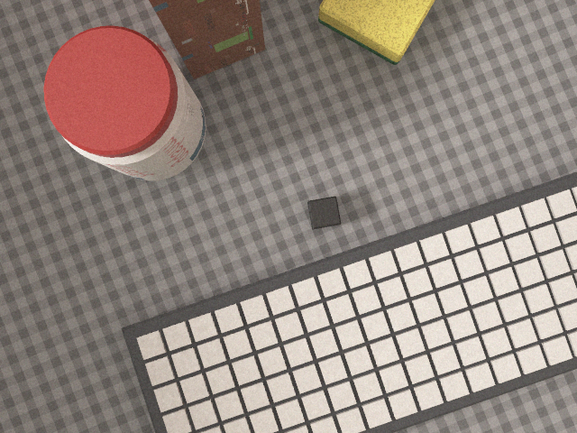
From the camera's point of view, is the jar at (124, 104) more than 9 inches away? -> yes
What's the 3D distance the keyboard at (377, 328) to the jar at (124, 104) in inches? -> Roughly 8.9 inches.
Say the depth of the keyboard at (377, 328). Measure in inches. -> 17.1 inches from the camera.
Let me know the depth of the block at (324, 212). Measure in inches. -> Depth: 17.1 inches.
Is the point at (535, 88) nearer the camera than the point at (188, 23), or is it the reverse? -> The point at (188, 23) is closer to the camera.
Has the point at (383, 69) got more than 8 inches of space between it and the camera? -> yes
